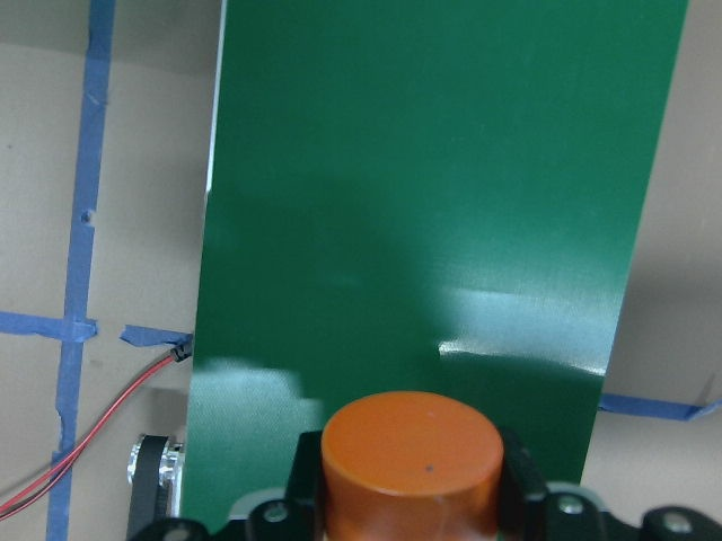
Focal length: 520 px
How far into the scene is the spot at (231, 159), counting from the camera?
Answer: 6.5 in
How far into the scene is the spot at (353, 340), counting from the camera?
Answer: 7.0 in
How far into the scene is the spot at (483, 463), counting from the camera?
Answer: 5.0 in
